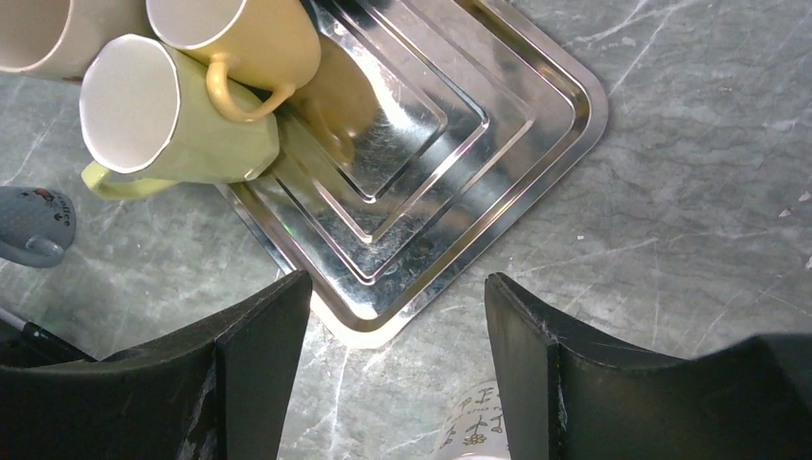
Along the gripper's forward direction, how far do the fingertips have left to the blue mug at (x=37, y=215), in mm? 171 mm
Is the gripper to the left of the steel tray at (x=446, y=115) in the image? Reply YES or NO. YES
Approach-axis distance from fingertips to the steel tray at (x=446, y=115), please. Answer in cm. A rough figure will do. 18 cm
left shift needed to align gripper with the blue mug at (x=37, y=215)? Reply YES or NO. YES
